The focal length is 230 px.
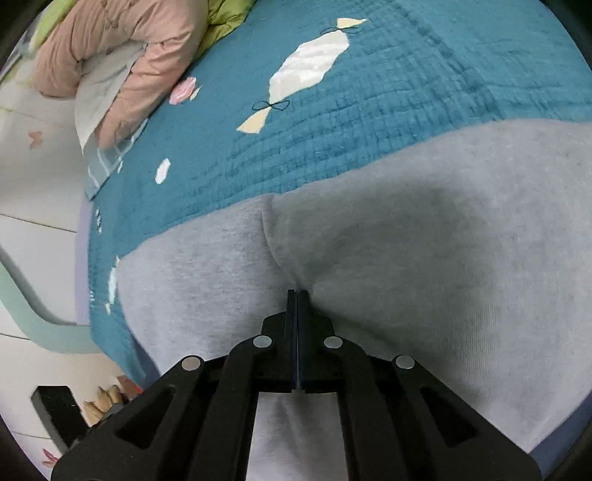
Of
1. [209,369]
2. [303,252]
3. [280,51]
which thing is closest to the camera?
[209,369]

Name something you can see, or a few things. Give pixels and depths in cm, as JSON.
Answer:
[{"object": "grey sweatshirt", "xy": [407, 241], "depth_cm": 8.6}]

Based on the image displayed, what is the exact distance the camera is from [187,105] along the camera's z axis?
270mm

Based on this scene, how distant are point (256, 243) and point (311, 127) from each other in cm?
8.8

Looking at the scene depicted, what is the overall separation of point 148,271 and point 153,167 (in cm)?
22.6

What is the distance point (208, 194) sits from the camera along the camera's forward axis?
0.194m

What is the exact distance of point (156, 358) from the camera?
0.157 metres

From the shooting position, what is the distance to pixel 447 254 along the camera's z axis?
0.250ft

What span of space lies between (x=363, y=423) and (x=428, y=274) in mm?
62

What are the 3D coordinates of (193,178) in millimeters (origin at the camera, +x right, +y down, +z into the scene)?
(-106, -65, 215)

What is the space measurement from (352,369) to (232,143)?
0.194m

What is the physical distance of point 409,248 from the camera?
86 mm

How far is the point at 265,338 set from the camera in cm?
7.8

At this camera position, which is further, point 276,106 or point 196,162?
point 196,162

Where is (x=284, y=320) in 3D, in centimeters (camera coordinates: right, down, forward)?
(-0.5, 3.3, 9.2)

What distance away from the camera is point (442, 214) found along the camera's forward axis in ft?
0.259

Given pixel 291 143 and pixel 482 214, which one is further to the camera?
pixel 291 143

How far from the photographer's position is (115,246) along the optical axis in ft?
1.221
